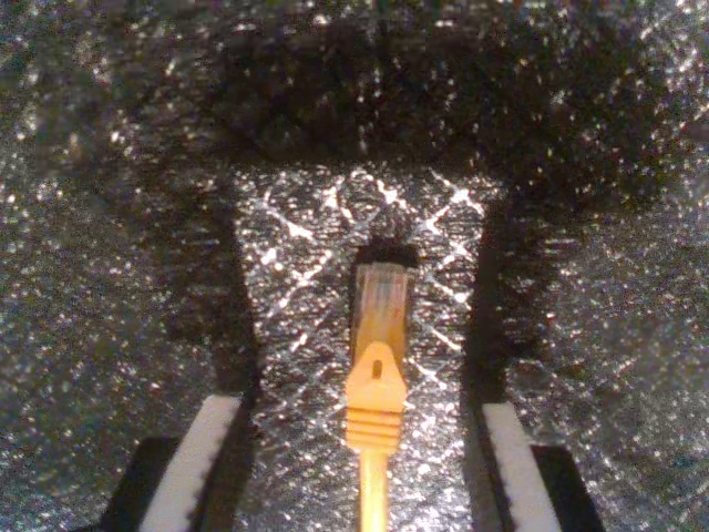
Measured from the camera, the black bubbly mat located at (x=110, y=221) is 129 mm away.
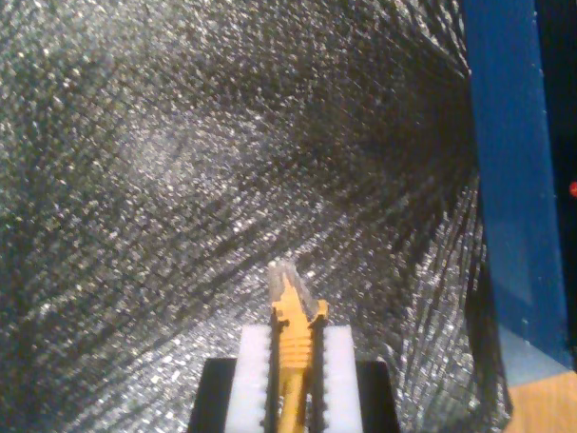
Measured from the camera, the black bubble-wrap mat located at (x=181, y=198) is 332 mm away.
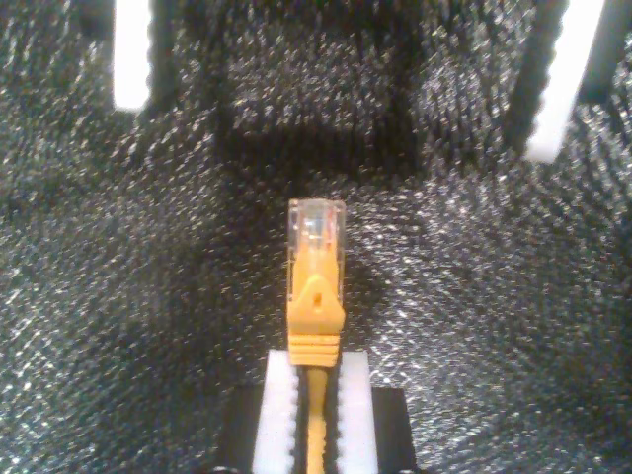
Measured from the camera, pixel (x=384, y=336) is 362 mm away.
